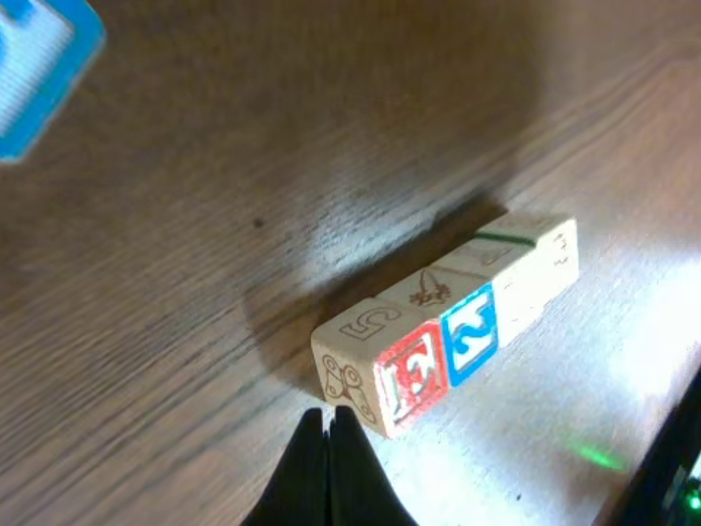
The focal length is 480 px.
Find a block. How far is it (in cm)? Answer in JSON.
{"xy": [378, 351], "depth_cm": 14.0}
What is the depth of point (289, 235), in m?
0.15
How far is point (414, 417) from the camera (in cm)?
15.1
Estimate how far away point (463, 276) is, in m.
0.17
